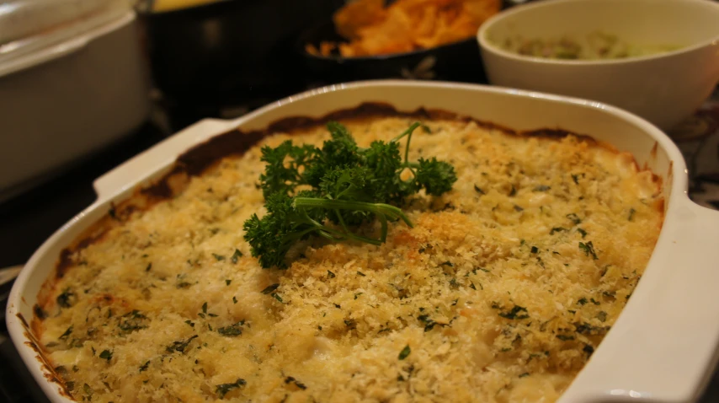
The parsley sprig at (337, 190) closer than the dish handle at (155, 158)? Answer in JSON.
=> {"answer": true}
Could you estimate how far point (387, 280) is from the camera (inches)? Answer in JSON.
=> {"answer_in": 10.7}
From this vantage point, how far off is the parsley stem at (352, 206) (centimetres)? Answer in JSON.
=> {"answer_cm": 28.4}
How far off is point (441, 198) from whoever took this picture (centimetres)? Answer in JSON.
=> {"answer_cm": 30.7}
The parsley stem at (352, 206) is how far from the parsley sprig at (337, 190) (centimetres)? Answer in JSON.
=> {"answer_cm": 0.9}
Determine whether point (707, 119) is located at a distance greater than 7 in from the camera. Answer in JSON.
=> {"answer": true}
